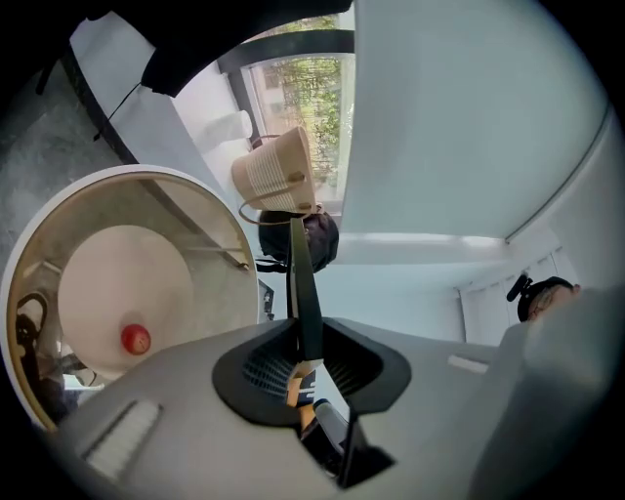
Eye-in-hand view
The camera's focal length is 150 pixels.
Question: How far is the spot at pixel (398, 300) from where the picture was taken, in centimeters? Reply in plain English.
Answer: From the viewpoint of this photo, the spot at pixel (398, 300) is 165.9 centimeters away.

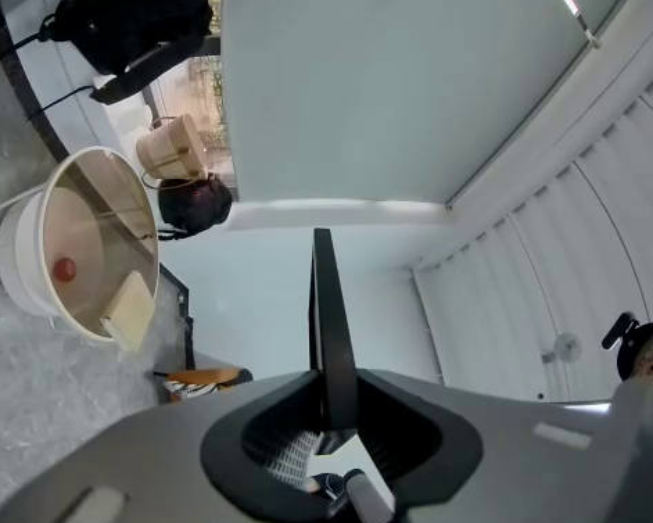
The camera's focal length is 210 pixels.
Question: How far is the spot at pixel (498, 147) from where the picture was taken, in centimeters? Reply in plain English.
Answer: From the viewpoint of this photo, the spot at pixel (498, 147) is 112.0 centimeters away.

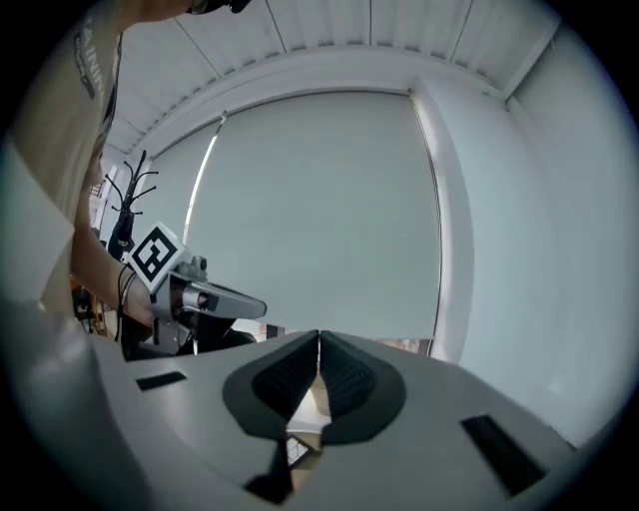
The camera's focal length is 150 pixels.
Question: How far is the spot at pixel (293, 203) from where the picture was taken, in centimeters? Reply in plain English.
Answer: From the viewpoint of this photo, the spot at pixel (293, 203) is 80.4 centimeters away.

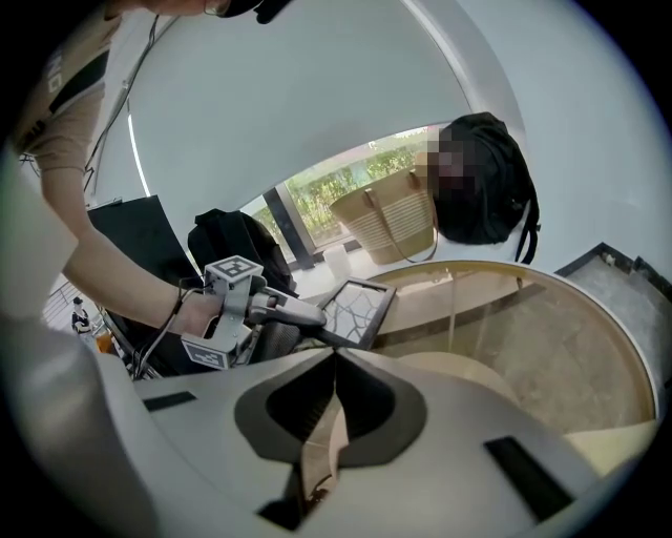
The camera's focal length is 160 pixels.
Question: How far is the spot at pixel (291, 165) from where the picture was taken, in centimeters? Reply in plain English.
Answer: From the viewpoint of this photo, the spot at pixel (291, 165) is 51.7 centimeters away.

